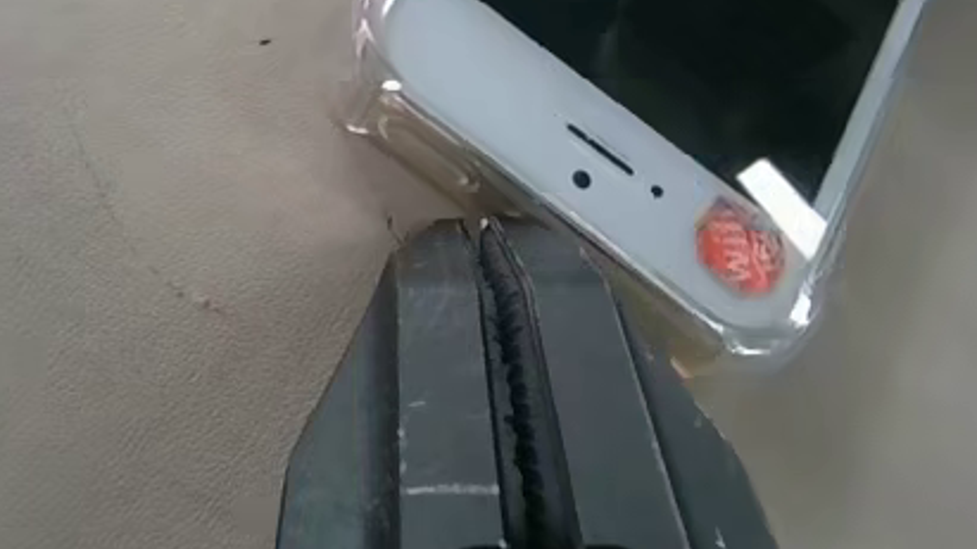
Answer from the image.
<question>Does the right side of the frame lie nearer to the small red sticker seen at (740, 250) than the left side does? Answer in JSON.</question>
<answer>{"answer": "yes"}</answer>
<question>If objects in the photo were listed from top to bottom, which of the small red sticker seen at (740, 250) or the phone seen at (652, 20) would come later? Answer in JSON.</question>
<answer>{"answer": "the small red sticker"}</answer>
